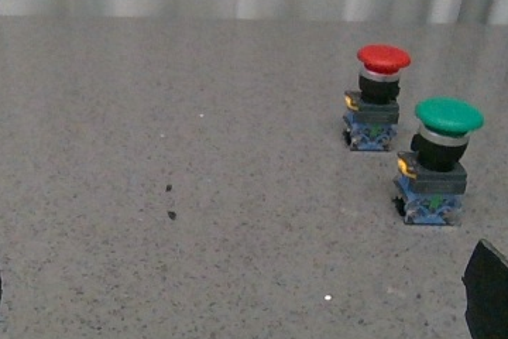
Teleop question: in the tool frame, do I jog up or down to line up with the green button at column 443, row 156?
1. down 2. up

1.

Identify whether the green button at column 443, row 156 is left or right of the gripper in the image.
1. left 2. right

2.

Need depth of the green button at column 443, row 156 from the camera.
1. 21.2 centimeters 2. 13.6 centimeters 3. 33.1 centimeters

3.

